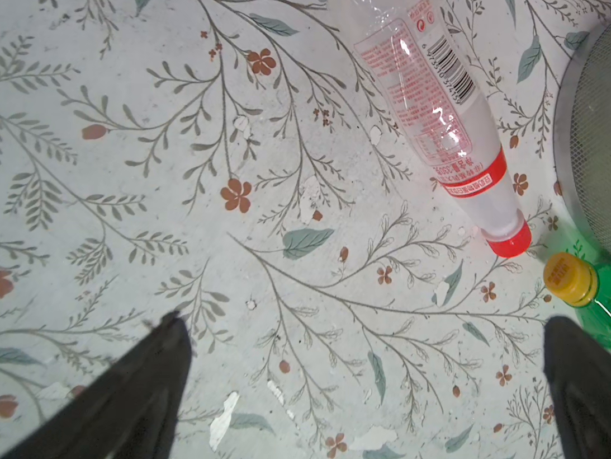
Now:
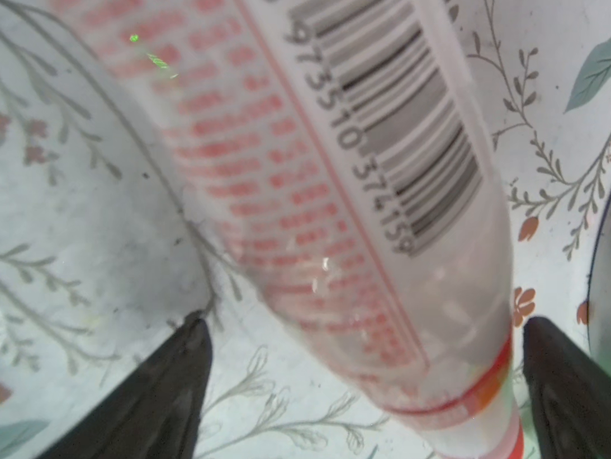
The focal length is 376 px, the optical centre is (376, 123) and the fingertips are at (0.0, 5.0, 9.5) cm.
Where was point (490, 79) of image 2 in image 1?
[478, 73]
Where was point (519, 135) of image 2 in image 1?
[497, 96]
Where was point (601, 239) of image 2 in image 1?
[554, 145]
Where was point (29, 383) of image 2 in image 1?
[327, 212]
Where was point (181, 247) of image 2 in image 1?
[371, 155]
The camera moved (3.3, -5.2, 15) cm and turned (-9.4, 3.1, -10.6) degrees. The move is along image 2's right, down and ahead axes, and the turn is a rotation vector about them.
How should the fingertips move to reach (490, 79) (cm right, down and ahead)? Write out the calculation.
In image 1: (478, 73)
Lens distortion: small, but non-square pixels can throw off triangulation
Depth by eye ≈ 11.8 cm
Right of the camera = (x − centre x) × depth / focal length = (490 − 376) × 11.8 / 376 = 3.6 cm
Down from the camera = (y − centre y) × depth / focal length = (79 − 123) × 11.8 / 376 = -1.4 cm
From the fingertips = (right, down, depth) − fingertips = (3.6, -1.4, 11.8) − (0.0, 5.0, 9.5) = (3.6, -6.4, 2.3) cm
Between the fingers? no
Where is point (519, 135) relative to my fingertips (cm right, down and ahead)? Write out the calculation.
In image 1: (497, 96)
Lens distortion: small
With the camera's turn undone = (497, 96) rotated by (9.4, -3.1, 10.6) degrees = (486, 55)
Parallax in y = 55 − 135 = -80 px
Pixels from centre = 55 − 123 = -68 px
Depth = (focal length × move down − pixels from centre × move ahead) / parallax = (376 × (-5.2) − (-68) × 15) / (-80) = (-1955.2 − (-1020)) / (-80) = -935.2 / (-80) = 11.7 cm
Right of the camera = (x − centre x) × depth / focal length = (519 − 376) × 11.7 / 376 = 4.4 cm
Down from the camera = (y − centre y) × depth / focal length = (135 − 123) × 11.7 / 376 = 0.4 cm
From the fingertips = (right, down, depth) − fingertips = (4.4, 0.4, 11.7) − (0.0, 5.0, 9.5) = (4.4, -4.6, 2.2) cm
Between the fingers? no
